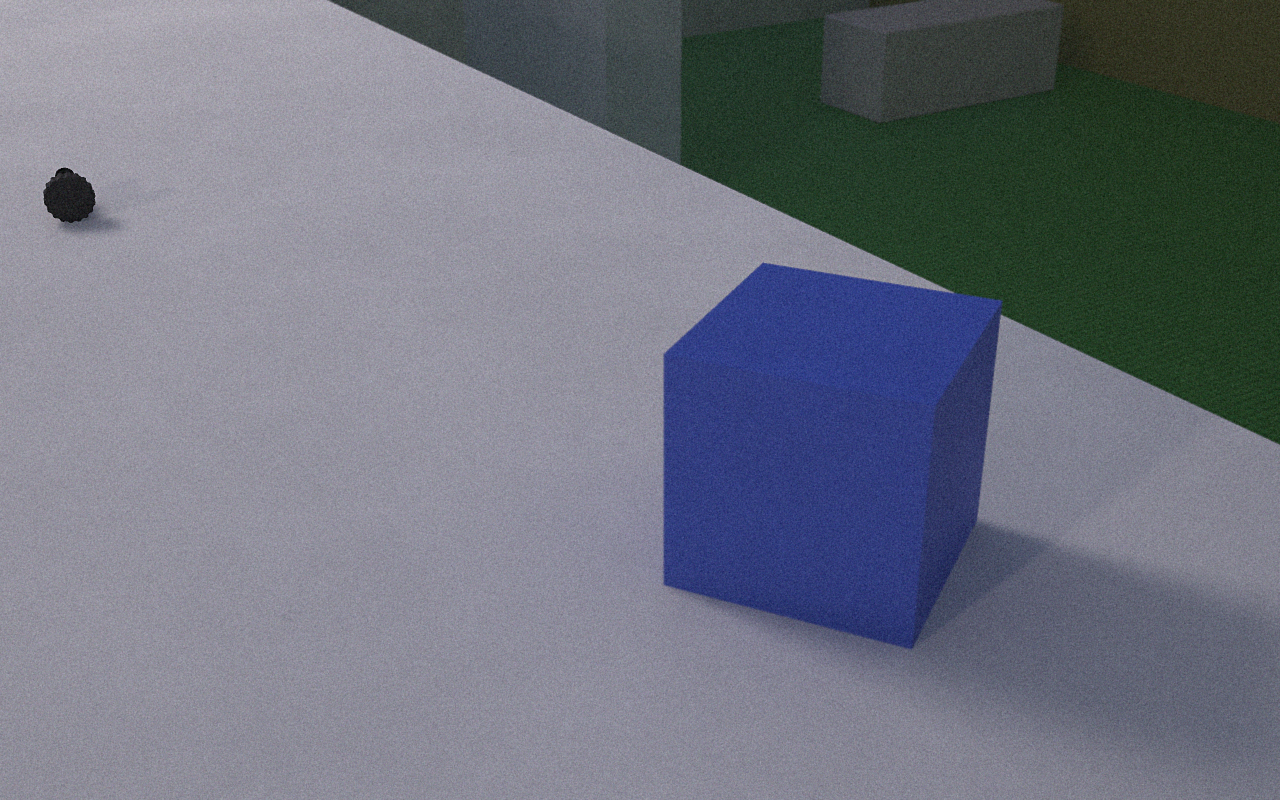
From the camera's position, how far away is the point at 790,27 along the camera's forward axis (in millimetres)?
4095

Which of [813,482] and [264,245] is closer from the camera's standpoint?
[813,482]

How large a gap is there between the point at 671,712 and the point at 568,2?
8.015ft

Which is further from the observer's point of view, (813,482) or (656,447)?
(656,447)

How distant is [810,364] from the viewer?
0.758 feet

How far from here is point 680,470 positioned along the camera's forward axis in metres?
0.243

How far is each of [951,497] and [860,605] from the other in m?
0.025

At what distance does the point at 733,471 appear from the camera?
239 millimetres

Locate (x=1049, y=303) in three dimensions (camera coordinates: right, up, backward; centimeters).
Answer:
(65.0, 15.3, -228.2)

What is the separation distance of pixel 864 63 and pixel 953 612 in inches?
121.41

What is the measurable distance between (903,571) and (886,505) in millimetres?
12

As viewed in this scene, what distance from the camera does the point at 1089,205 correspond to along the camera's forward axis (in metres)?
2.703

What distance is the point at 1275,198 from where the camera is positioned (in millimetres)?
2732

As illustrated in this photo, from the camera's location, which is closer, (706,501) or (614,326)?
(706,501)

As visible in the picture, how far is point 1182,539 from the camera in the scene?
0.879ft

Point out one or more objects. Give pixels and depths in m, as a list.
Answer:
- cube (827,448): 0.229 m

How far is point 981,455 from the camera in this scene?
265 mm

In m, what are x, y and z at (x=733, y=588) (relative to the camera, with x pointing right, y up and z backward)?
(0.016, -0.033, -0.249)
